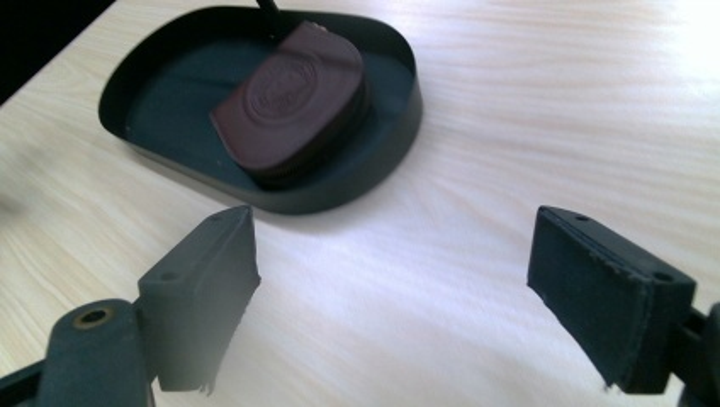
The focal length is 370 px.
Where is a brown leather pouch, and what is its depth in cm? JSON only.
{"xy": [291, 94], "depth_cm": 23.9}
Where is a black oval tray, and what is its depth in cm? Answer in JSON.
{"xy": [168, 109], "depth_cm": 33.2}
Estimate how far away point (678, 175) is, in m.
0.179
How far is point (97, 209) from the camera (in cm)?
29.4
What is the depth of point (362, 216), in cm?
21.9
